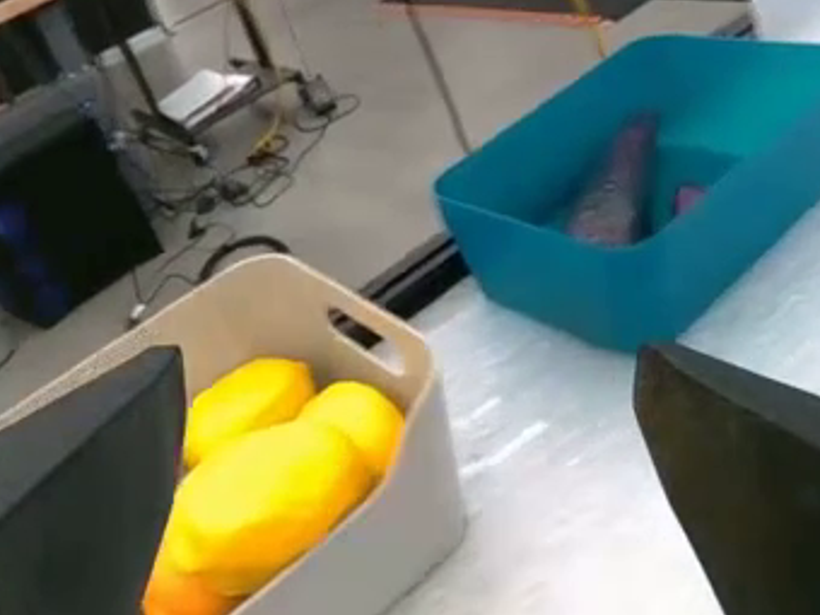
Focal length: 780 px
1. What's the lateral misalignment of the grey basket near (408,519) relative to the jaws in cm?
Roughly 1.5 cm right for the grey basket near (408,519).
2. In the image, to point at the grey basket near (408,519), up or down for the end effector?
Down, in the image.
3. depth of the grey basket near (408,519)
I need it in cm.
The grey basket near (408,519) sits about 26.9 cm away.
4. How far do I need to slide sideways to line up with the teal basket near (654,172) in cm?
16.8 cm right, roughly.
5. fingertips to the teal basket near (654,172), forward component along the approach axis only in cm?
Approx. 32.9 cm.
